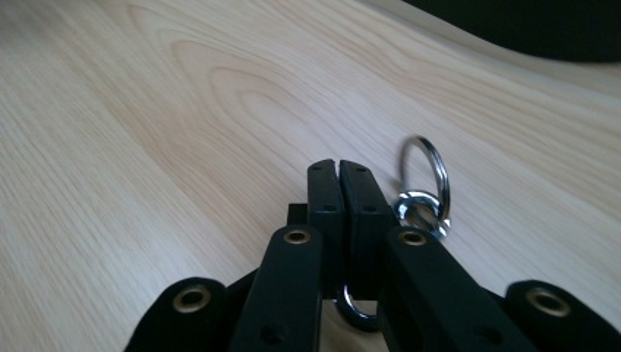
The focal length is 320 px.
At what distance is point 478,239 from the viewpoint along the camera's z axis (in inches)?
4.08

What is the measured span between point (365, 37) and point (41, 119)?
152 millimetres

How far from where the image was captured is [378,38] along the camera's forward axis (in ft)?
0.48

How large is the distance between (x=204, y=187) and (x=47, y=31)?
13.9cm

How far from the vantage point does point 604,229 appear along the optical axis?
0.334 ft

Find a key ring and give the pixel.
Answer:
[424, 182]

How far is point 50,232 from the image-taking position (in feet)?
0.38

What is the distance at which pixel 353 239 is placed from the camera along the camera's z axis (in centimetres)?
7.7

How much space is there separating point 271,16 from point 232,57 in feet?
0.10

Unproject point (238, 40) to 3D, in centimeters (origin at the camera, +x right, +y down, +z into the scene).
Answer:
(-3.5, -6.7, 15.4)

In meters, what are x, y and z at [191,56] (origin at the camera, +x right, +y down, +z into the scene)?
(-0.057, -0.058, 0.152)

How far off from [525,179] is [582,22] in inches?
2.50

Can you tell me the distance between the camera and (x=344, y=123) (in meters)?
0.13

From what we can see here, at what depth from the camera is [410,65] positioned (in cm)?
13.9

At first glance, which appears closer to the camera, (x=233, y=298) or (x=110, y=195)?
(x=233, y=298)

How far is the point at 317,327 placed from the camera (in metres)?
0.05

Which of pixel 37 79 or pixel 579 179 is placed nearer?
pixel 579 179

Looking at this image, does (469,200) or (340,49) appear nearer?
(469,200)
